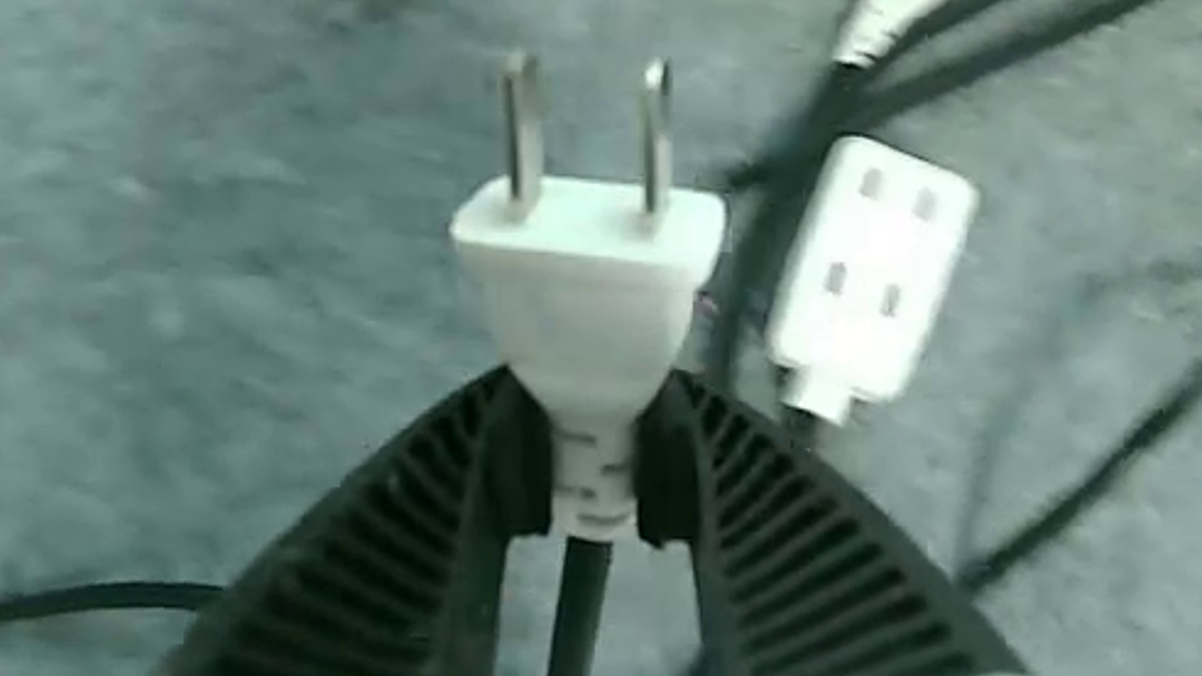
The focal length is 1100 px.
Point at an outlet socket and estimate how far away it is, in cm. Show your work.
Position in the image: (867, 270)
Edge pixels: (811, 415), (913, 158)
Apparent span = √((913 − 811)² + (415 − 158)²) = 277 px
Real span ≈ 5.7 cm
Depth = focal length × real span / apparent span = 1100 × 5.7 / 277 = 22.6 cm
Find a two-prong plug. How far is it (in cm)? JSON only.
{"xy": [586, 258], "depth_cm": 10.0}
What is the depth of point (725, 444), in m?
0.11
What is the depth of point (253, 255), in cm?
23.3
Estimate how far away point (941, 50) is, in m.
0.26
